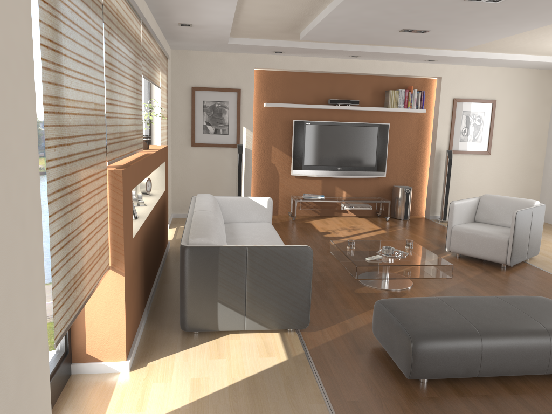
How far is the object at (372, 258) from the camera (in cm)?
434.5
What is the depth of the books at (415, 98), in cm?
777.4
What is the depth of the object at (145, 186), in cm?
480.1
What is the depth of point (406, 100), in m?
7.734
